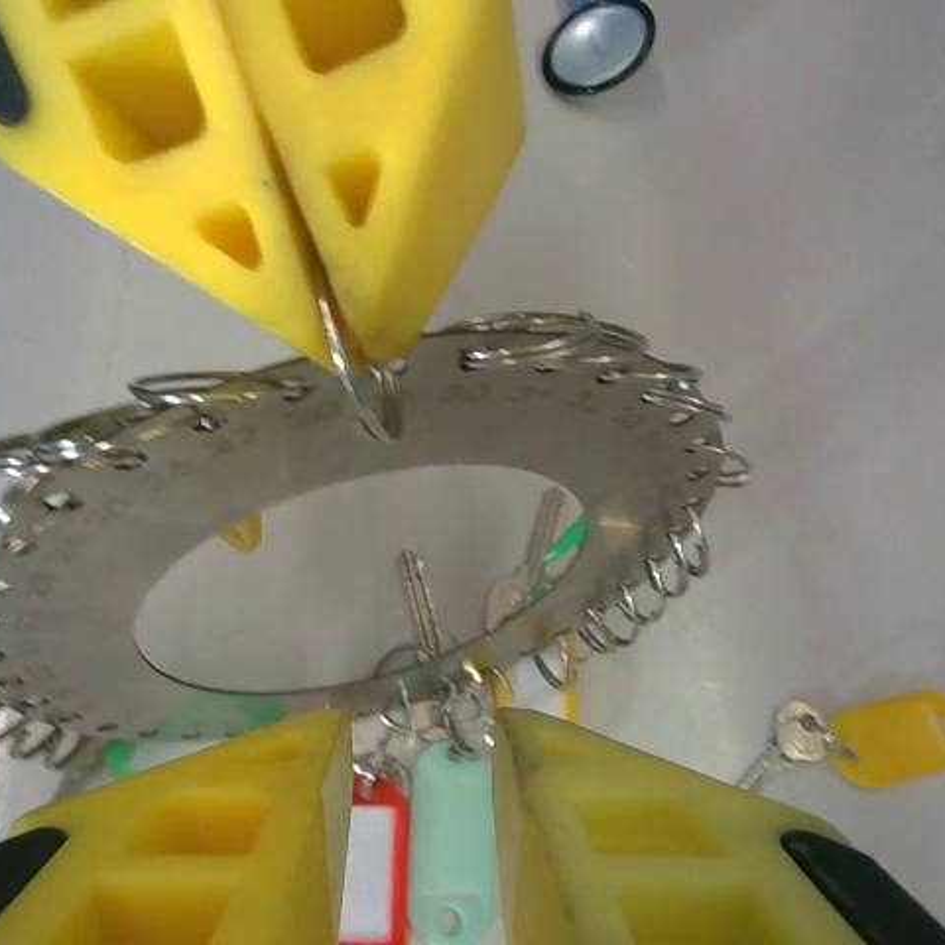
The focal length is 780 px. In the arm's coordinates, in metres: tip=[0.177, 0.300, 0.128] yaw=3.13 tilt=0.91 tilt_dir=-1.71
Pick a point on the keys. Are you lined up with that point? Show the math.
Keys: at (418, 597)
Where the gripper would land if it went straight down: (346, 789)
Offset right in the picture ~ 0.017 m
Offset up in the picture ~ 0.051 m
Picture right, in the arm's axes = (cos(yaw), sin(yaw)) = (cos(3.13), sin(3.13)) = (-1.000, 0.012)
Picture up, in the arm's axes = (-sin(yaw), cos(yaw)) = (-0.012, -1.000)
Move = offset right * picture right + offset up * picture up = 0.017 * (-1.000, 0.012) + 0.051 * (-0.012, -1.000) = (-0.018, -0.051) m
Goal = tip + move = (0.177, 0.300) + (-0.018, -0.051) = (0.159, 0.249) m
Distance to move = sqrt((-0.018)**2 + (-0.051)**2) = 0.054 m
Lined up (within 0.02 m)? 0.054 >= 0.02, so no
